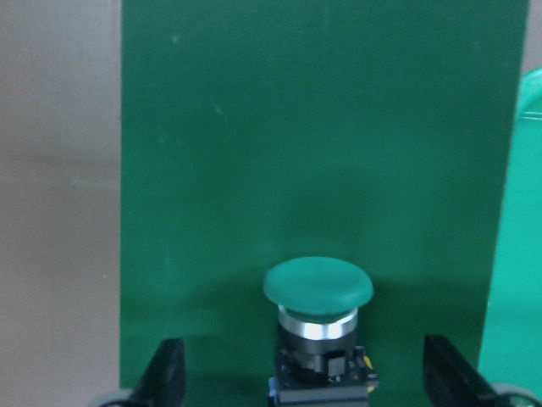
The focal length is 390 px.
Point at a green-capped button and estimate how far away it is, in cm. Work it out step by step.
Location: (311, 286)
Edges: (263, 286), (372, 286)
Span in the image = 372 - 263 = 109 px
True span ≈ 3.8 cm
Depth = focal length * true span / span in the image = 390 * 3.8 / 109 = 13.6 cm
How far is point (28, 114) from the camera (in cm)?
19.7
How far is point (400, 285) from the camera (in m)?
0.144
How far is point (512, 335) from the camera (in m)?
0.222
